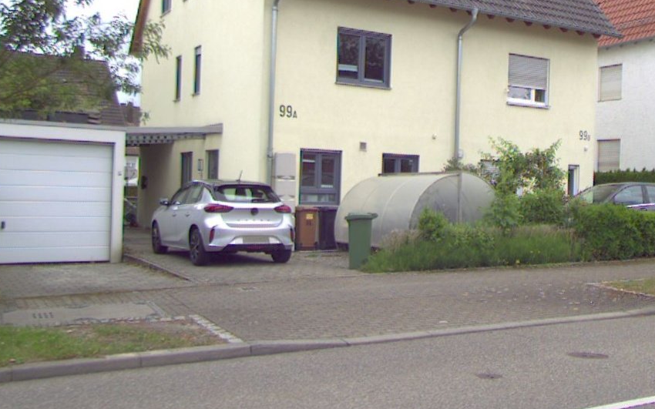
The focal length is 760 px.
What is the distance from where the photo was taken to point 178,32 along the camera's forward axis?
2198 centimetres

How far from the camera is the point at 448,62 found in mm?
18558

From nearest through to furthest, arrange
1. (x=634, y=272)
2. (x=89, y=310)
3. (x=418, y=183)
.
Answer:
(x=89, y=310) < (x=634, y=272) < (x=418, y=183)

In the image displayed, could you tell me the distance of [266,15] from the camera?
648 inches

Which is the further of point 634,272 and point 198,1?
point 198,1

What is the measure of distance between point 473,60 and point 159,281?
11.4 metres

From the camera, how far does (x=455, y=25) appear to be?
18.5 metres

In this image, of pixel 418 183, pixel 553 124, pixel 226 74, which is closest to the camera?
pixel 418 183

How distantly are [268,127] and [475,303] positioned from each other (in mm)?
8576

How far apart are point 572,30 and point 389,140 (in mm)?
6668

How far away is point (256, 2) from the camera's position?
1645cm

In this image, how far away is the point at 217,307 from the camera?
8.57 m

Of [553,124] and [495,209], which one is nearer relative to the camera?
[495,209]

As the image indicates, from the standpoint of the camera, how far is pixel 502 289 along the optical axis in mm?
10139

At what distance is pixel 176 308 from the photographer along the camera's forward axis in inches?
339

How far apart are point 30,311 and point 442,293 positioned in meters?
4.79

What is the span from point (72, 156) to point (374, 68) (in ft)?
31.0

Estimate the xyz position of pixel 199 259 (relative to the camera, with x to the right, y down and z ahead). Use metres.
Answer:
(-2.02, 0.84, 12.54)

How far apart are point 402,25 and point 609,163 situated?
10537mm

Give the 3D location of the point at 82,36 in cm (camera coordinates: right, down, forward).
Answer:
(-297, -199, 960)

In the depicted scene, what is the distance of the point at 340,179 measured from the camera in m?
17.4

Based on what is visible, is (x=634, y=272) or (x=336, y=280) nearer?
(x=336, y=280)

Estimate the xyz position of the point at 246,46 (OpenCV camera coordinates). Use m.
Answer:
(-1.78, -3.36, 16.99)
